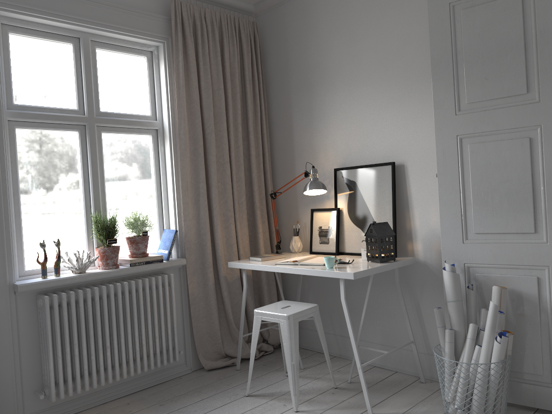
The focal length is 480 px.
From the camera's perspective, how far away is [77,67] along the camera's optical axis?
120 inches

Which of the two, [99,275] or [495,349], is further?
[99,275]

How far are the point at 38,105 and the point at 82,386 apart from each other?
1.71m

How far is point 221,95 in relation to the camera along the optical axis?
3.56m

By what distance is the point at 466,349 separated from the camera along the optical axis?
8.13 ft

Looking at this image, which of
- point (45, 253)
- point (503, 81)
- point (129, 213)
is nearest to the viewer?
point (503, 81)

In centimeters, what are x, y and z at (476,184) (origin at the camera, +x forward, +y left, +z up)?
(262, -110, 12)

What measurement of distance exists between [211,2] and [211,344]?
2.58 m

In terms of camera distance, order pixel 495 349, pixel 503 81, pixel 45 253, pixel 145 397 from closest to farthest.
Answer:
1. pixel 495 349
2. pixel 503 81
3. pixel 45 253
4. pixel 145 397

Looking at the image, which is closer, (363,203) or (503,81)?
(503,81)

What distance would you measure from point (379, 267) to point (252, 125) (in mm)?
1599

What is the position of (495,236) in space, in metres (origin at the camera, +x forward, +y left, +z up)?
(2.58, -1.18, -0.17)

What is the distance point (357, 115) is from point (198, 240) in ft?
4.68

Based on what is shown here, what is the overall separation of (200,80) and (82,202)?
1189 mm

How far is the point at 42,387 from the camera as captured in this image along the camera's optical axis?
2.76 m

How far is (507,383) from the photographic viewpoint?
236 centimetres

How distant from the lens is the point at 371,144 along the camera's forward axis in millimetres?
3246

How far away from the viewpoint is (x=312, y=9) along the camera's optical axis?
3557 mm

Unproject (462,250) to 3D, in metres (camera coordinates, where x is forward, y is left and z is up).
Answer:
(2.68, -1.05, -0.25)

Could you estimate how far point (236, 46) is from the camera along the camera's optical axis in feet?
12.1

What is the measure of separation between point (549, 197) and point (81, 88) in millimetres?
2798

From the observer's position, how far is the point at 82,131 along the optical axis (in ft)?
10.0

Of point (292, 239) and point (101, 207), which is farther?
point (292, 239)
